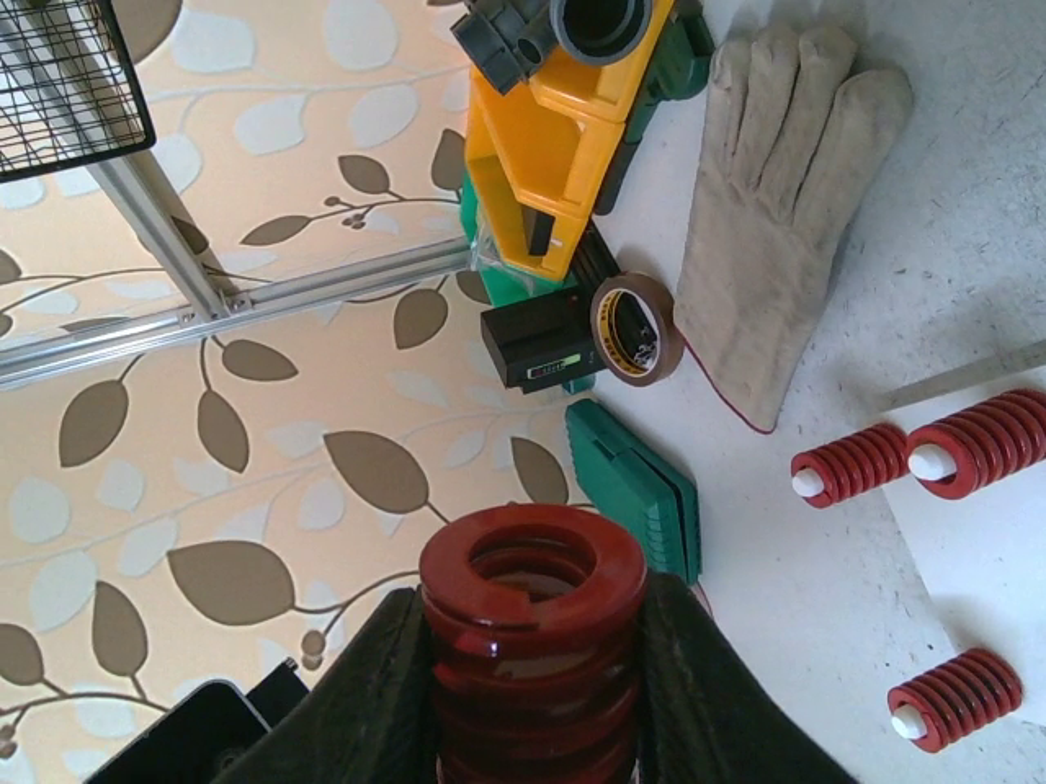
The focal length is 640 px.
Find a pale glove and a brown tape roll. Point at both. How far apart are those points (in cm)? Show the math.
Pale glove: at (796, 142), depth ≈ 32.1 cm
Brown tape roll: at (638, 335), depth ≈ 57.5 cm
Gap in the image plane ≈ 8.4 cm
Depth gap = 57.5 - 32.1 = 25.4 cm
Straight-line distance = sqrt(gap in the image plane^2 + depth gap^2) = sqrt(8.4^2 + 25.4^2) = 26.8 cm
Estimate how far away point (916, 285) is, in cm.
30.3
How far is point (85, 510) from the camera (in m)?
0.741
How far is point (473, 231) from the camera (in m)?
0.808
